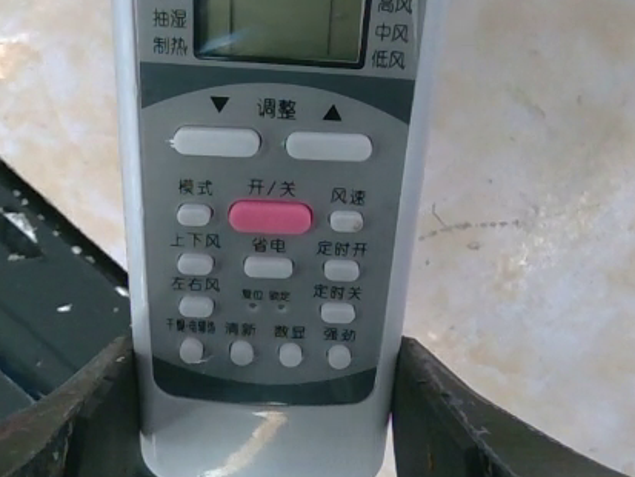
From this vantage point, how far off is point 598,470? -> The camera is 8.1 cm from point 598,470.
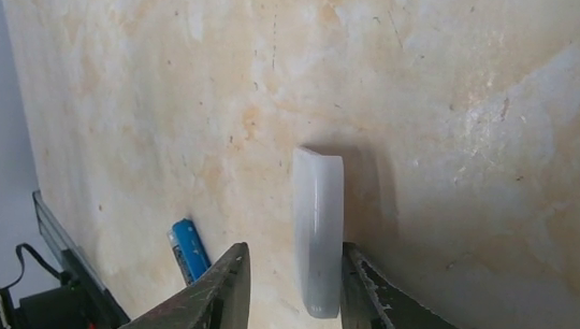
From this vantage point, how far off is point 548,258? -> The camera is 9.7 cm from point 548,258.
